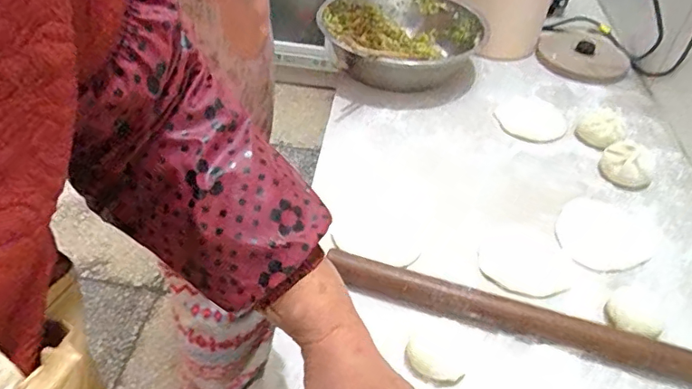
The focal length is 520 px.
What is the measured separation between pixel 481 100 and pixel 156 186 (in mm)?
633

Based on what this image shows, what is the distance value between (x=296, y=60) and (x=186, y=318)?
4.842 ft

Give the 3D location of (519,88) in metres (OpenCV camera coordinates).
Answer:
(0.291, -0.178, 0.872)

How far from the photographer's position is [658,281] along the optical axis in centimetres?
57.5

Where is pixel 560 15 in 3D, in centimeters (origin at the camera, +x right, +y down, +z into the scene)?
(44.5, -37.2, 108.1)

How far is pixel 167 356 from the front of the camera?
1.325 m

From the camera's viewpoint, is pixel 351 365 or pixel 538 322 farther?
pixel 538 322

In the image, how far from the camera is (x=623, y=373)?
19.29 inches

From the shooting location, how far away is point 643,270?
0.582 metres

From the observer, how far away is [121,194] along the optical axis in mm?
323

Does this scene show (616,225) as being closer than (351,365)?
No

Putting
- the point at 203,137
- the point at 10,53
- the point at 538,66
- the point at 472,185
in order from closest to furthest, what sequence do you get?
the point at 10,53 → the point at 203,137 → the point at 472,185 → the point at 538,66

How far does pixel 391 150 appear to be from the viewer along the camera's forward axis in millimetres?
730

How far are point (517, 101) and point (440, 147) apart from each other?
20.0 centimetres

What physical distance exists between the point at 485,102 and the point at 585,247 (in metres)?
0.311

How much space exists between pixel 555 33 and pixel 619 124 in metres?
0.342

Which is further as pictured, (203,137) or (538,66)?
(538,66)

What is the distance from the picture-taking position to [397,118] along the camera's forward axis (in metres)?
0.771

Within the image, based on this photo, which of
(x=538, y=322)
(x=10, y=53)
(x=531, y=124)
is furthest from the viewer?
(x=531, y=124)

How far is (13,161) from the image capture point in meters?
0.137

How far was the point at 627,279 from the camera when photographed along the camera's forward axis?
1.874 feet

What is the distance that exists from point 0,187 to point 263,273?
195 mm

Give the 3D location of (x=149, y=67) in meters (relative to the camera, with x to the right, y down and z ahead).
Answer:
(-0.103, -0.067, 0.273)
